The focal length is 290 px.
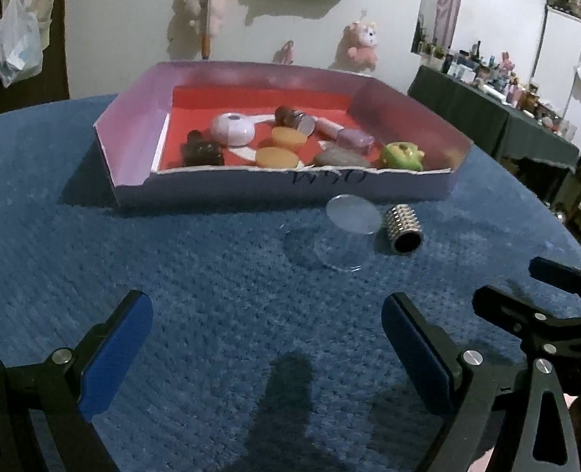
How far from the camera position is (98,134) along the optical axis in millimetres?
146

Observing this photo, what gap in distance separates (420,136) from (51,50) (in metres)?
1.367

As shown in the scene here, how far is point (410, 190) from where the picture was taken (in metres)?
0.246

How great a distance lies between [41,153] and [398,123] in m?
0.436

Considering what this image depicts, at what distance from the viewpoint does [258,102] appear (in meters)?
0.360

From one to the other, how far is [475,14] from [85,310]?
2.115m

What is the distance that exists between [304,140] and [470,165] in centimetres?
27.7

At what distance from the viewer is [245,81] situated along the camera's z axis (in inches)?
13.53

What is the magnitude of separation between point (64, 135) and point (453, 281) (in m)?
0.429

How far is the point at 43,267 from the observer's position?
0.451ft

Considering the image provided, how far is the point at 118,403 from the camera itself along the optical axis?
0.100 meters

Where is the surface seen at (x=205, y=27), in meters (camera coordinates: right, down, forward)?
(-0.320, -0.819, 0.906)

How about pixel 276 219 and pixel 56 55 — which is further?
pixel 56 55

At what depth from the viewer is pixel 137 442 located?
89mm

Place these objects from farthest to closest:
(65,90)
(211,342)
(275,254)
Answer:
(65,90)
(275,254)
(211,342)

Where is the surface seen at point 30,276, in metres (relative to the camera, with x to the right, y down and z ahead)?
(-0.163, 0.030, 0.130)

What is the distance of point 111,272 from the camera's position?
15.1 cm

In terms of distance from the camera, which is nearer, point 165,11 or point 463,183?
point 463,183

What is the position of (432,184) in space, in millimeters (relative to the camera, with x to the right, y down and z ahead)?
(133, -45, 247)

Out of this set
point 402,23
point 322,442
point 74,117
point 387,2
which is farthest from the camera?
point 402,23

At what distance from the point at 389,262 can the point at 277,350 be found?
0.103 meters

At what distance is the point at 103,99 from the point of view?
1.178 ft
